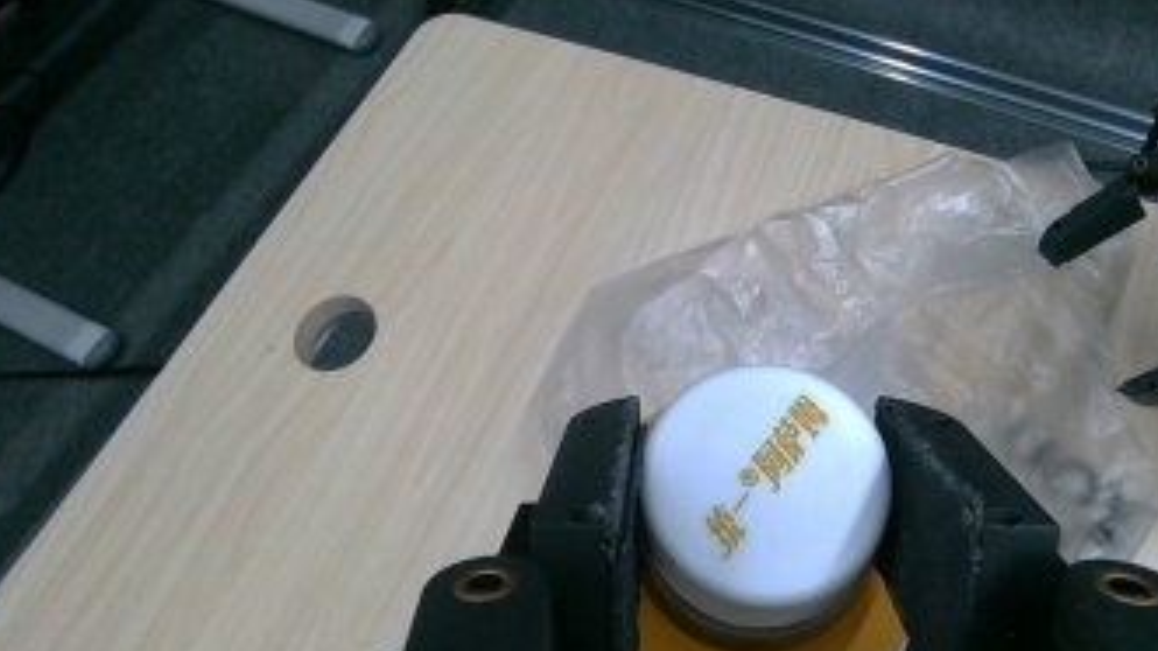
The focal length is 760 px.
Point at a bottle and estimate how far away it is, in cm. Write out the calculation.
Pixel: (771, 631)
Opposite edges: (648, 553), (869, 553)
Size in the image = 869 - 648 = 221 px
Actual size ~ 2.6 cm
Depth = focal length * actual size / size in the image = 760 * 2.6 / 221 = 8.9 cm
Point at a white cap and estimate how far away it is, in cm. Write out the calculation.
Pixel: (767, 460)
Opposite edges: (767, 369), (767, 628)
Size in the image = 628 - 369 = 259 px
Actual size ~ 3.1 cm
Depth = focal length * actual size / size in the image = 760 * 3.1 / 259 = 9.1 cm
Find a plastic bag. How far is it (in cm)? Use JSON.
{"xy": [890, 288], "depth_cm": 40.3}
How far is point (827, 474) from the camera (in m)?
0.091
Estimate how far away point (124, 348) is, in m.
1.267
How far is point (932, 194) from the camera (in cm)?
40.5
